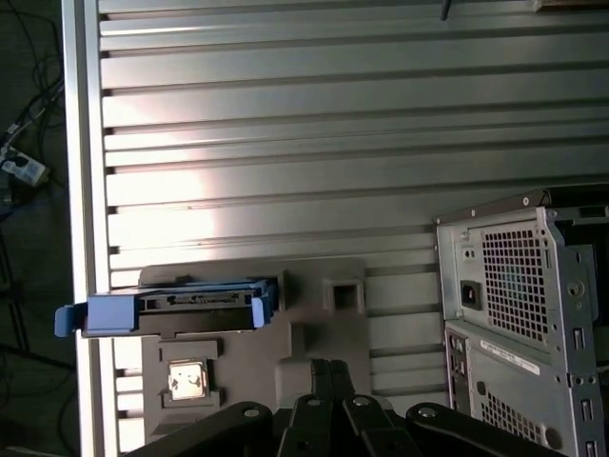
Input: Depth reading at the point at (x=154, y=401) (centimeters)? Just the number.
Output: 35.2
Input: For this photo, is the point at (x=126, y=327) or the counter located at (x=285, y=115) closer to the camera?
Output: point at (x=126, y=327)
Input: Next, the distance between the counter located at (x=285, y=115) and the grey holder plate located at (x=313, y=314). Report lengths in centimeters. Just the number.
Output: 20.0
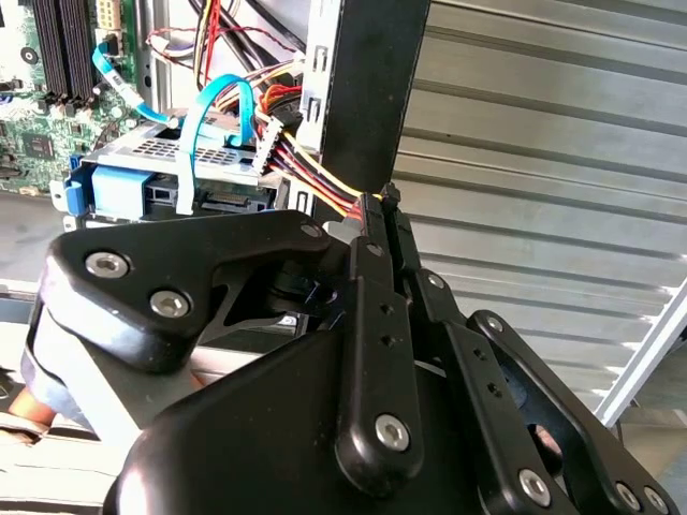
Input: Depth reading at the disk located at (x=173, y=173) (centimeters)? Just the number.
Output: 23.4
Input: For this photo, is the point at (x=589, y=496) or the point at (x=104, y=86) closer to the camera?
Output: point at (x=589, y=496)
Input: Next, the distance between the point at (x=589, y=496) and the disk located at (x=173, y=173). Report lengths in centimeters. Just the number.
Output: 22.7
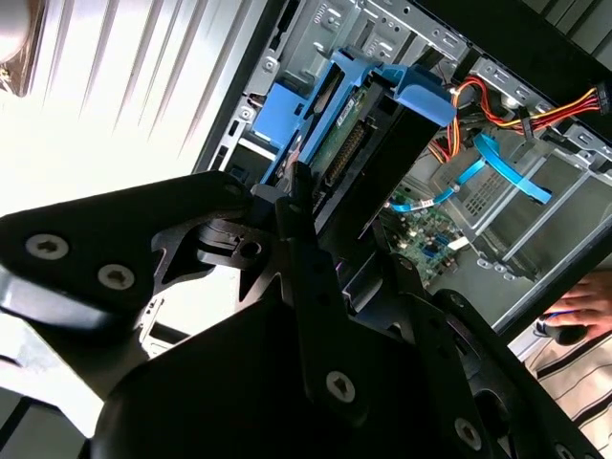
Input: Depth reading at the point at (x=251, y=229) (centimeters)? Just the number.
Output: 10.9
Input: For this photo, is the table located at (x=97, y=125) or the point at (x=529, y=128) closer to the camera?
Output: point at (x=529, y=128)
Input: Next, the distance between the table located at (x=97, y=125) and the point at (x=83, y=259). Report lengths in centimeters. Just the number.
Output: 44.7
